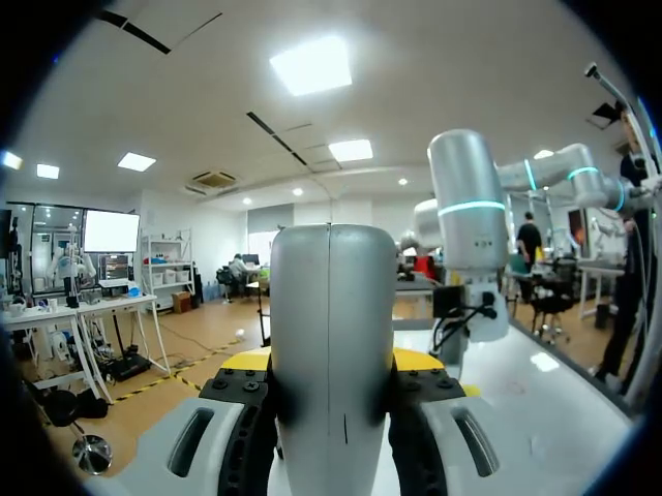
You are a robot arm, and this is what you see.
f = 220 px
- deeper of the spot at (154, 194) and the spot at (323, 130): spot at (154, 194)
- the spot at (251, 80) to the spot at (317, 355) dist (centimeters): 228
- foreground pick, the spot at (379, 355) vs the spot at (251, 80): spot at (379, 355)
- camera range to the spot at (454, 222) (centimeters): 24
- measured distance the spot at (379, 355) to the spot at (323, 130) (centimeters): 299
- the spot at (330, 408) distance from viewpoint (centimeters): 7
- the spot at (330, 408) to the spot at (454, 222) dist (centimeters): 24
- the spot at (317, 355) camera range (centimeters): 7
